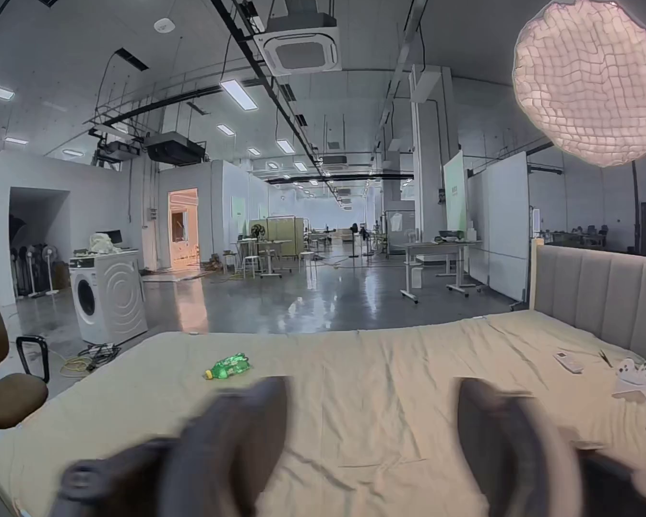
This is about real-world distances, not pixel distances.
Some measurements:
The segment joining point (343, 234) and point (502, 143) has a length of 5.95 m.
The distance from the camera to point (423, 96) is 4.40 m.
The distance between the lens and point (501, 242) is 3.01 m.
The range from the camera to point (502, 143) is 6.94 m.
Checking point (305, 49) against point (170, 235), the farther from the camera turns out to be point (170, 235).
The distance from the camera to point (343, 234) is 7.75 m.
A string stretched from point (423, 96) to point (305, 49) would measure 2.69 m.
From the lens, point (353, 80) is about 6.44 m away.
